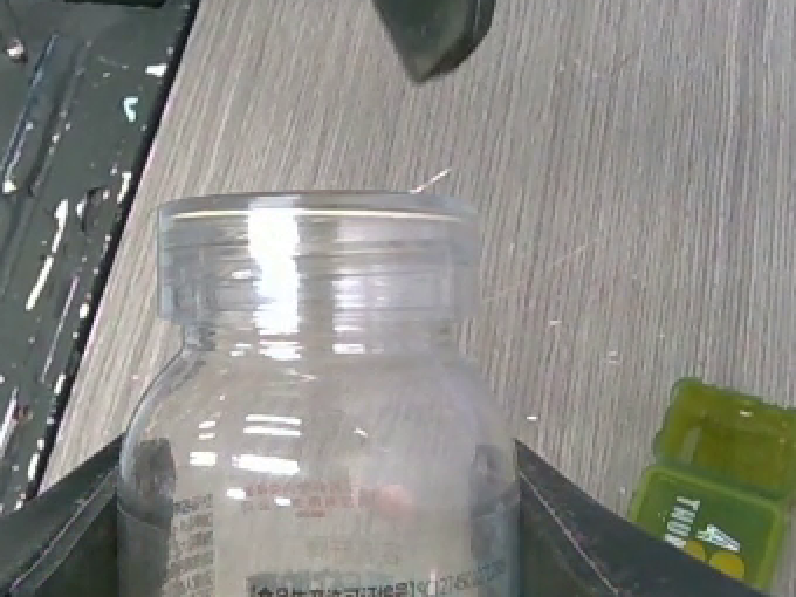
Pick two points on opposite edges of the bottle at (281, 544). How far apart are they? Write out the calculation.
Real size ≈ 4.7 cm
Edge pixels: (120, 544), (516, 544)
Size in the image = 516 − 120 = 396 px
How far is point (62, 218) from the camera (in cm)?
38.3
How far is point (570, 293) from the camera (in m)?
0.32
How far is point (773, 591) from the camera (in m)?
0.27
